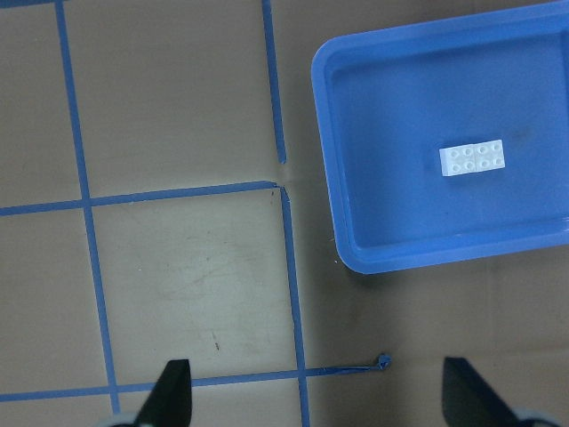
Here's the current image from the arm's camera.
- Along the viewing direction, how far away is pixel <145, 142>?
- 498 millimeters.
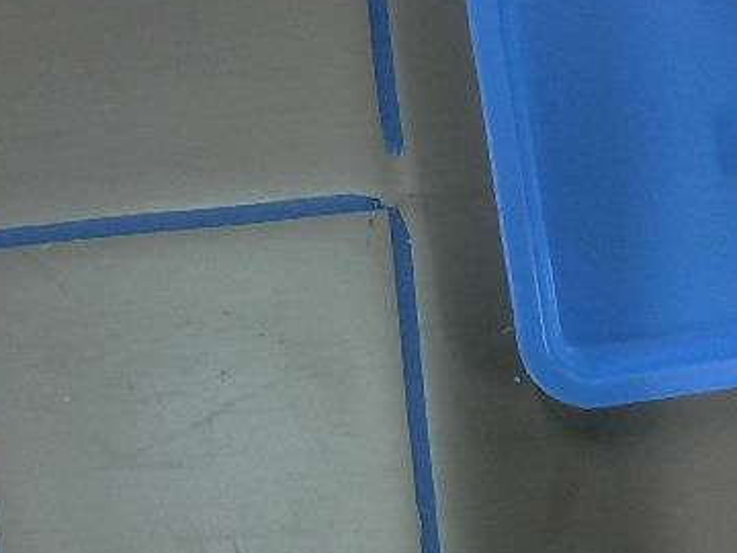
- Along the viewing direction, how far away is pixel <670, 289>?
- 494 millimeters.
